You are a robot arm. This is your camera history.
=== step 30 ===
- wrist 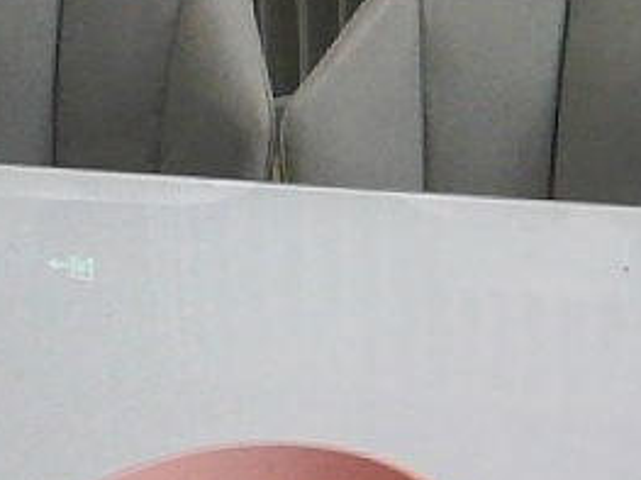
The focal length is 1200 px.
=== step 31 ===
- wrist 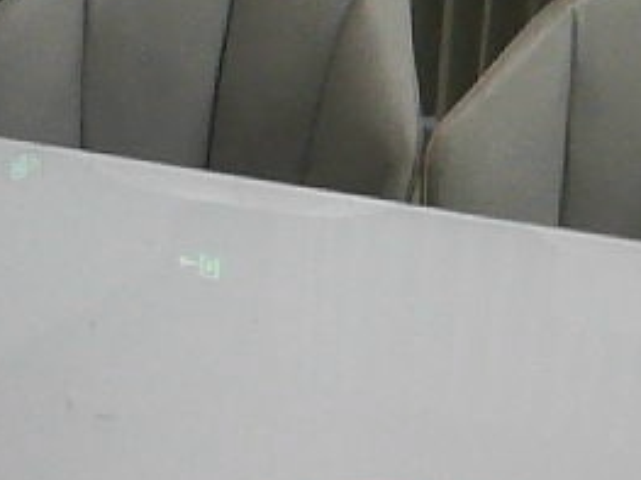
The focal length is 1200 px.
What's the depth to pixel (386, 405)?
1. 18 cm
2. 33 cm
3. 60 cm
3

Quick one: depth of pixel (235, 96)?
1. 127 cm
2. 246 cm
1

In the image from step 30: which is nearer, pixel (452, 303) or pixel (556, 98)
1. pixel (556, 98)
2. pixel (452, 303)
2

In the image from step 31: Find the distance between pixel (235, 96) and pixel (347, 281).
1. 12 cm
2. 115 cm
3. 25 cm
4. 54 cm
4

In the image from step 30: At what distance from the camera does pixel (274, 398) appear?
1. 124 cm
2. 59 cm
2

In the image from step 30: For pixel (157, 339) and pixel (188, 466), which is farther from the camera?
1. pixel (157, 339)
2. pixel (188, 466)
1

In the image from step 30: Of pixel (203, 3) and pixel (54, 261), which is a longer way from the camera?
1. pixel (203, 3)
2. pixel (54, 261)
1

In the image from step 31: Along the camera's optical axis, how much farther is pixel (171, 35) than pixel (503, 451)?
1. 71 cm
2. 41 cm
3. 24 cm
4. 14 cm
1

